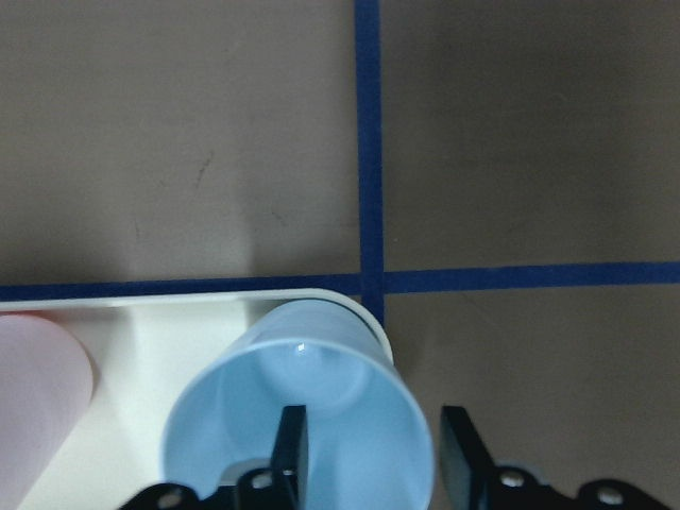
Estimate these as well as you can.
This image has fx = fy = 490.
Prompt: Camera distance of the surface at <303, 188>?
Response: 21 cm

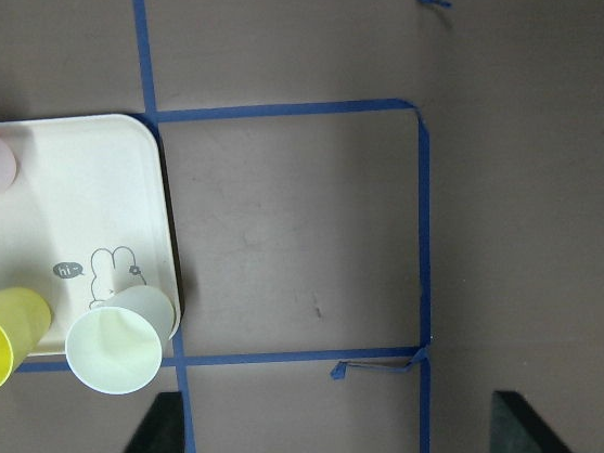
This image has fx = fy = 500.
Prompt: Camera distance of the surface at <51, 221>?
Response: 47 cm

